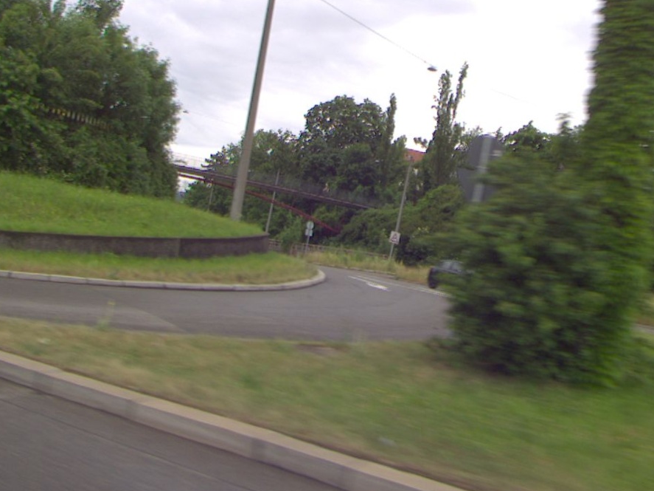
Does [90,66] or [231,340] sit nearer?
[231,340]

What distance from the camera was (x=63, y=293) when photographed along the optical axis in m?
15.1

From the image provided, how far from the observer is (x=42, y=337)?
8.75m

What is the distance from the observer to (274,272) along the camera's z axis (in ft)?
72.2

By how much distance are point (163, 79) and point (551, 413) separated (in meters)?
27.6

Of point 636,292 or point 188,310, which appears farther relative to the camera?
point 188,310

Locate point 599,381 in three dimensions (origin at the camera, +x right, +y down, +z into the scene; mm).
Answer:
(3441, 1643, 9096)

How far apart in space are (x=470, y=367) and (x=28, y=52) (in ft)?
73.5

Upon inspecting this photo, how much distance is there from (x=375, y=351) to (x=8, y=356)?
17.2 ft

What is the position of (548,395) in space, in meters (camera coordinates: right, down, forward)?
(2.59, 1.68, 8.42)

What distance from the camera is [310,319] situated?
15453 millimetres

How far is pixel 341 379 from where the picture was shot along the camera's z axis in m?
8.48

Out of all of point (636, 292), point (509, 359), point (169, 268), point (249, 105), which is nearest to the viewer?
point (636, 292)

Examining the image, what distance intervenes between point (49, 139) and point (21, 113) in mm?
1542

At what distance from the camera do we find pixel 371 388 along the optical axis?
7946 millimetres

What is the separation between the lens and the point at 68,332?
9372mm

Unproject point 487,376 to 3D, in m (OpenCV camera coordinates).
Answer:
(2.14, 1.69, 9.63)

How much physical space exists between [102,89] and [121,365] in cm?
2407

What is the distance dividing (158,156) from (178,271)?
13.7 metres

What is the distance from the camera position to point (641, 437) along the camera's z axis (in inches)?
271

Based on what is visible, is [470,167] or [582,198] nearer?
[582,198]

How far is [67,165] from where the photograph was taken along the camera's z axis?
27.8 meters

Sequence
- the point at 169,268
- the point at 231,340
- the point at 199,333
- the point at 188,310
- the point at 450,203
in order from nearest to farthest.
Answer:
the point at 231,340, the point at 199,333, the point at 188,310, the point at 169,268, the point at 450,203
